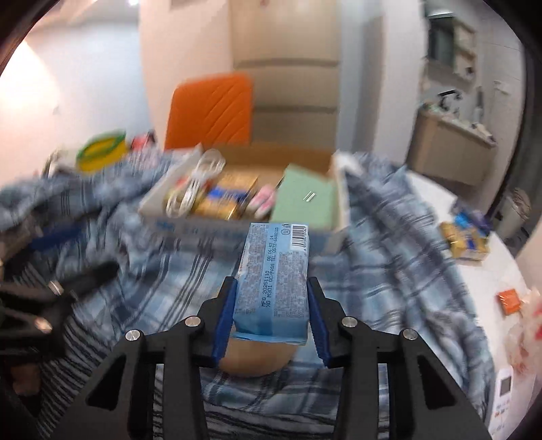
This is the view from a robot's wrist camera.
<question>How much distance separates the camera from pixel (x=142, y=153)? Tell me briefly.</question>
<answer>15.7 inches.</answer>
<question>How much distance separates the camera from pixel (x=298, y=124)? Tell me briefly.</question>
<answer>36.9 inches.</answer>
<question>How much distance separates the camera from pixel (x=102, y=240)? Tell me briefly.</question>
<answer>8.8 inches.</answer>
<question>How much distance separates the camera from pixel (x=306, y=212)? Tell me briefly.</question>
<answer>8.5 inches.</answer>
<question>How much distance separates the camera from pixel (x=376, y=211)? Tell me briefly.</question>
<answer>9.0 inches.</answer>
<question>How much distance separates the camera from pixel (x=246, y=394)? Tell me briefly.</question>
<answer>4.4 inches.</answer>
<question>What's the z-distance of pixel (x=105, y=185) from the camera? Tell me briefly.</question>
<answer>Estimated at 11.0 inches.</answer>
